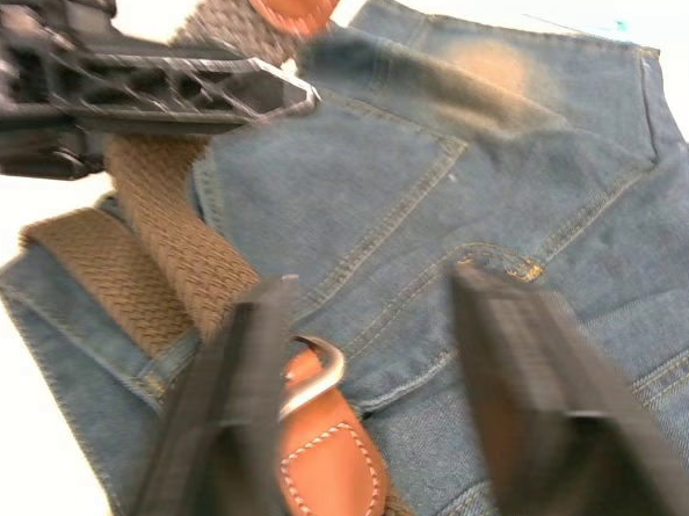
how far away is the spot at pixel (512, 217) from the camera in this shot
Use millimetres. Just the number.
267
Tell me by how much the spot at pixel (599, 28) is farther from the camera than the spot at pixel (200, 377). Use millimetres. Just the number.
353
Distance of the spot at pixel (486, 274) relative to the spot at pixel (512, 217) in millimetres? Just the number.
196
Estimate depth: the spot at pixel (686, 115). Use millimetres. Just the number.
335
How far into the scene is the spot at pixel (486, 274), counting from the camera in millimetres? Just the number.
86
Give the 3D distance separating the spot at pixel (420, 298) and the spot at pixel (350, 493). Use millimetres. Just the number.
123
